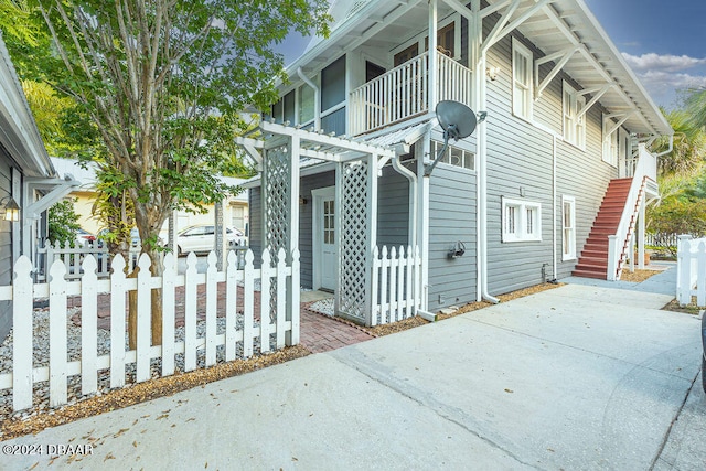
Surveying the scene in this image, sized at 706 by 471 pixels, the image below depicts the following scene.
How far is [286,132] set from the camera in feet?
11.5

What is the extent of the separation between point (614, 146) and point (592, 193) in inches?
130

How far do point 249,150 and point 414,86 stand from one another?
3093 millimetres

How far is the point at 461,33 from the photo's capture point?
580 centimetres

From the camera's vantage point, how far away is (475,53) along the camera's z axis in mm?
5605

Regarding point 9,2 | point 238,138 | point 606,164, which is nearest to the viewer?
point 238,138

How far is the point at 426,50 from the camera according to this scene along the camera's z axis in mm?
6203

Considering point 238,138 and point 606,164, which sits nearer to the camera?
point 238,138

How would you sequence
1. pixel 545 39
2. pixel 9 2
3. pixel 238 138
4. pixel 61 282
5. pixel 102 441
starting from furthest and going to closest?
pixel 545 39 > pixel 9 2 > pixel 238 138 > pixel 61 282 > pixel 102 441

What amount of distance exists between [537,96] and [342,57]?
14.3 feet

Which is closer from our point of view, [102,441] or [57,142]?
[102,441]

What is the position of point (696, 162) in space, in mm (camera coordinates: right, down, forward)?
(16053, -3401, 15367)

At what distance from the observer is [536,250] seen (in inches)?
291

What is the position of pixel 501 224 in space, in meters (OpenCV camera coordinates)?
(2.87, -0.21, 6.37)

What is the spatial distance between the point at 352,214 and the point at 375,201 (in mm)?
506

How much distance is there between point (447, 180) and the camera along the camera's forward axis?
5238 mm

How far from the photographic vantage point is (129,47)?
8.89 ft

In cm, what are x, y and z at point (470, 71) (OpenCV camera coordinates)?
(200, -280, 561)

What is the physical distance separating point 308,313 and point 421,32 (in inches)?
221

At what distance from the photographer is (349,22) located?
5852 millimetres

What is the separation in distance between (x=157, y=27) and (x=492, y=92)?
5.38 m

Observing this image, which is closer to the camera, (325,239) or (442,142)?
(442,142)

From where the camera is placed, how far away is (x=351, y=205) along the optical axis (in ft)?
15.9
